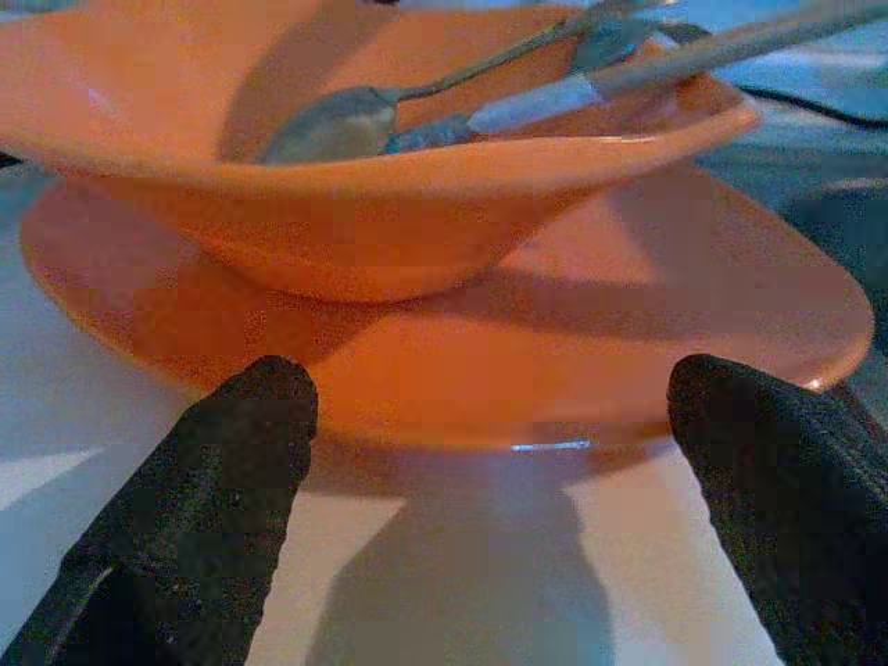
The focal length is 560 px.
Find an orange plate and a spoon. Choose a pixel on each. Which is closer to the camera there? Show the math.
Orange plate: at (557, 350), depth: about 13.5 cm
Spoon: at (350, 124), depth: about 16.4 cm
Depths: 13.5 < 16.4
Answer: orange plate
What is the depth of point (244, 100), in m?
0.187
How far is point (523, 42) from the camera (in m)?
0.198
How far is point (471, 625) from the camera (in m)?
0.095
